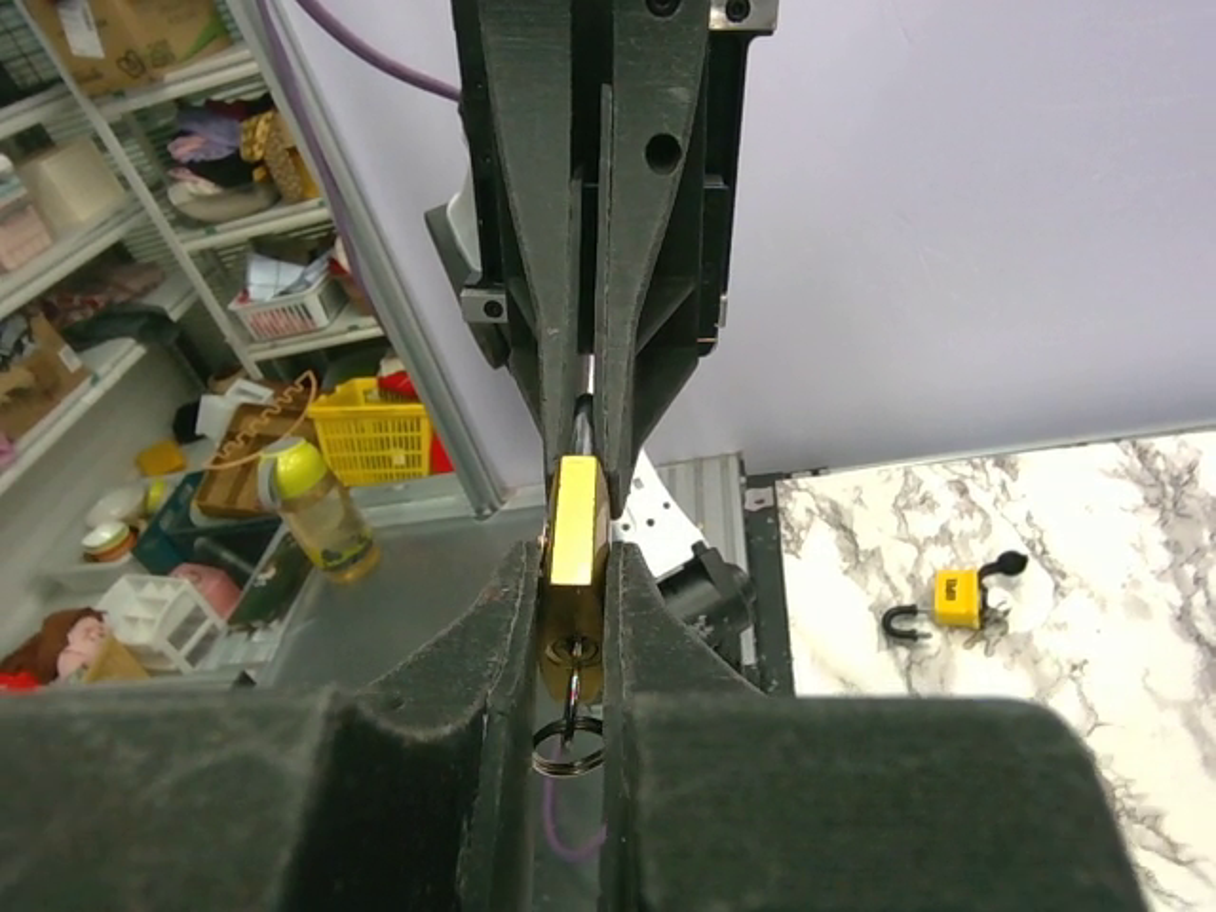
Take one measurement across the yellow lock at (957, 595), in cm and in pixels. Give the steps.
Actual span ≈ 4.7 cm
Opposite edges: (955, 626), (959, 570)
Span in pixels = √((959 − 955)² + (626 − 570)²) = 56 px
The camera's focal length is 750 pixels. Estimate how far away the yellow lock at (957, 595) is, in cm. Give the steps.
Depth = focal length × actual span ÷ span in pixels = 750 × 4.7 ÷ 56 = 62.9 cm
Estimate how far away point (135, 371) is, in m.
2.613
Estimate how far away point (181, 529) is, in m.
2.054
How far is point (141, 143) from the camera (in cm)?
212.3
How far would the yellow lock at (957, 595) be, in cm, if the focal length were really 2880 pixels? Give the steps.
Depth = focal length × actual span ÷ span in pixels = 2880 × 4.7 ÷ 56 = 241.7 cm
